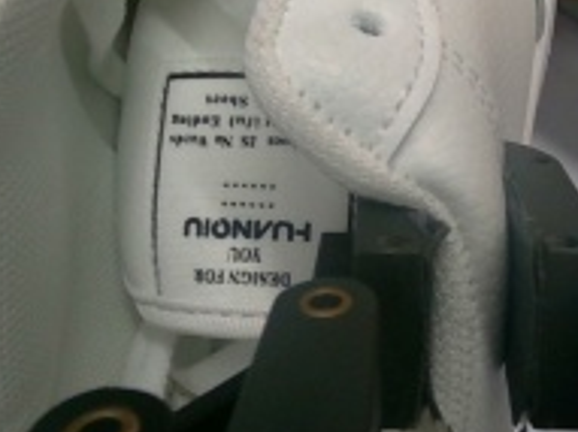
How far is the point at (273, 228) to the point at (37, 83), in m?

approx. 0.043 metres

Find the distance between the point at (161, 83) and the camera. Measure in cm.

approx. 12.5 centimetres

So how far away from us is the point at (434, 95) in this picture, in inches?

approx. 3.4 inches

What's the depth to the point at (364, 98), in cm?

approx. 8.4 centimetres

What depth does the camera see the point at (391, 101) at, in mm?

approx. 84 millimetres

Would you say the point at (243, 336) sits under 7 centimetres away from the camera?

no

